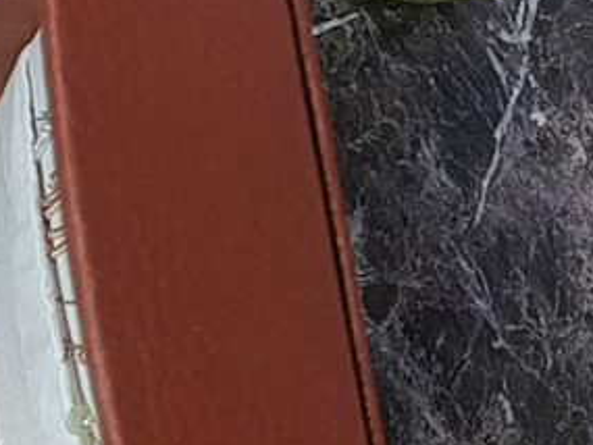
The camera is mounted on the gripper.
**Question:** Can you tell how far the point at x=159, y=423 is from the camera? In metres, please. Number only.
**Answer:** 0.065

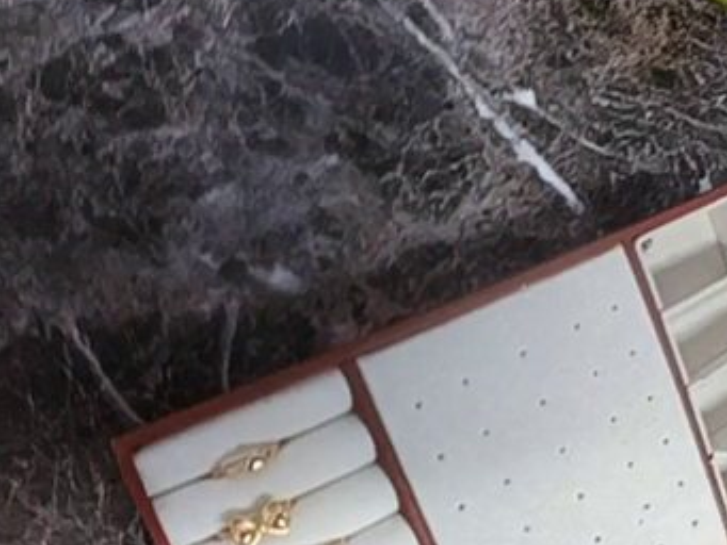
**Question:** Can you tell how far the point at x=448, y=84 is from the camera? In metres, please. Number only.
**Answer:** 0.223

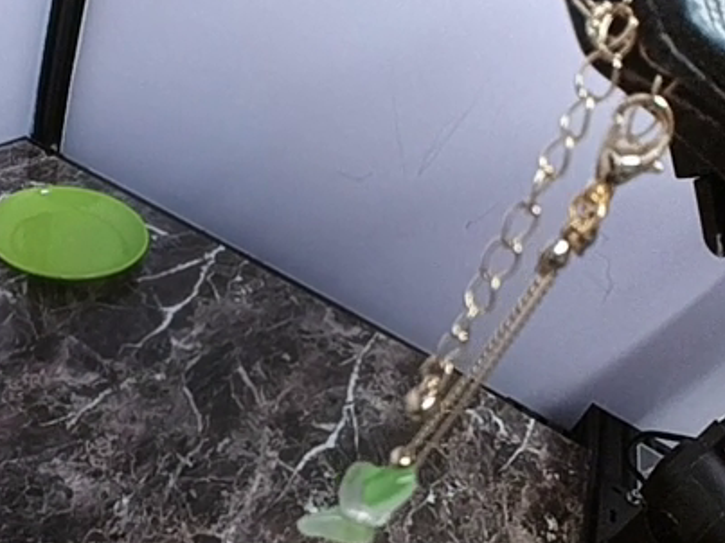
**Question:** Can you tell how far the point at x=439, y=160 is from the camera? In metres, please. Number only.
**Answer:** 0.580

